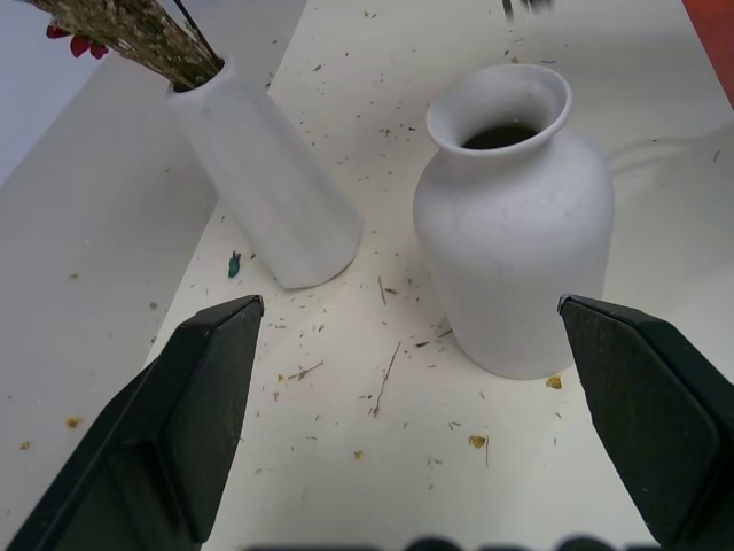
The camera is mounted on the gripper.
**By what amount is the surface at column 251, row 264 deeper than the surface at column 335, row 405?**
~7.4 cm

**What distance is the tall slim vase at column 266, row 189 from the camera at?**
~21.2 cm

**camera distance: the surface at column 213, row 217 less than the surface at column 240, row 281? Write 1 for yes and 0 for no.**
0

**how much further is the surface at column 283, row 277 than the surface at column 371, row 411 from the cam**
~4.0 cm

